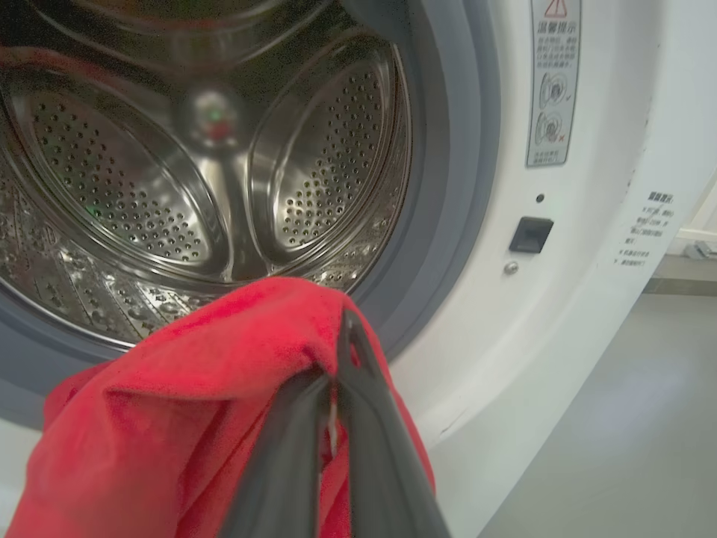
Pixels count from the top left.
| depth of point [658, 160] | 8.1 in |
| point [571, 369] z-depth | 11.0 in |
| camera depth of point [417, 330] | 9.6 in |
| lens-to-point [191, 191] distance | 20.3 in |
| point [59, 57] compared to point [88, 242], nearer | Point [59, 57] |
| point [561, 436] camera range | 29.3 in |
